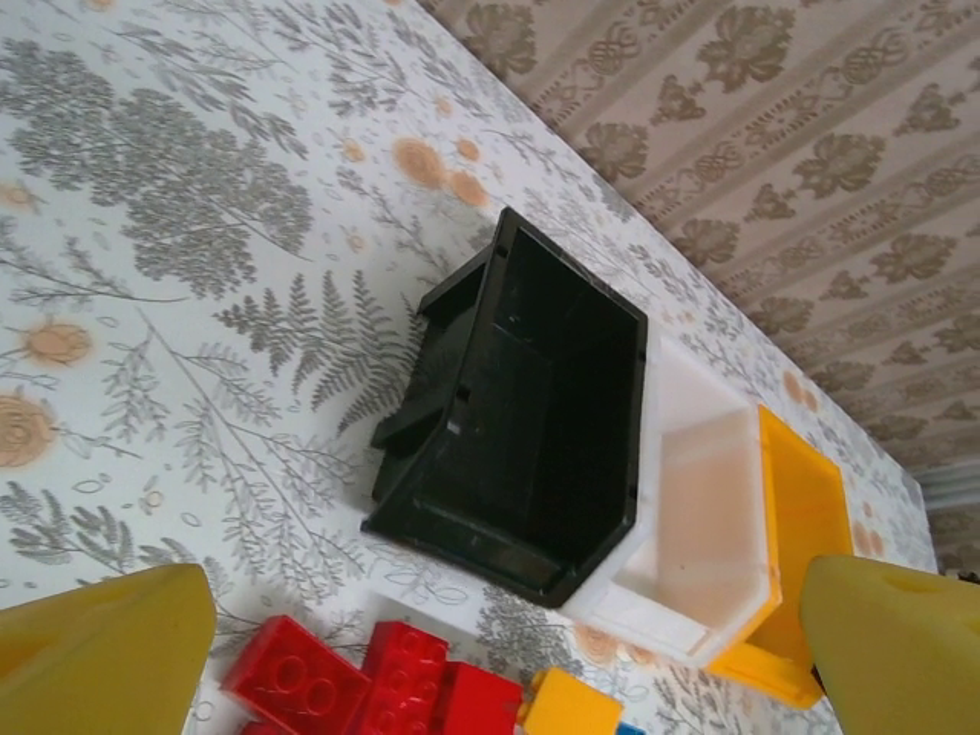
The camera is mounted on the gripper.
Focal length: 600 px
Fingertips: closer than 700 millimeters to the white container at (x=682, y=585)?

yes

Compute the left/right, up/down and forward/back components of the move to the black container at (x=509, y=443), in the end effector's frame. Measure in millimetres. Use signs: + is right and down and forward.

[6, 131, 243]

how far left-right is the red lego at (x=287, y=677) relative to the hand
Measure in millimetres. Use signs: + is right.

-84

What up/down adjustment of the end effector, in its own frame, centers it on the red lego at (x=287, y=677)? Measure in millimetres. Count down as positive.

139

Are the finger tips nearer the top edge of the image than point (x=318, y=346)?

no

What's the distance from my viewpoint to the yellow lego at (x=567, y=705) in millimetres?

283

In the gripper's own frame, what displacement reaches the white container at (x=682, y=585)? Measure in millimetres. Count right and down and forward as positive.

[123, 233, 226]

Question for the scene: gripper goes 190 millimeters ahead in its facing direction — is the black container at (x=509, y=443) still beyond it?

yes

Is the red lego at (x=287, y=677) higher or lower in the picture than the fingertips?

lower

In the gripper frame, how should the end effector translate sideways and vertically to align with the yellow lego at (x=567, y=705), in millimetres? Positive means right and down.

[32, 196]

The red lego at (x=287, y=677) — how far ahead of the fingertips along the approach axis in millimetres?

86

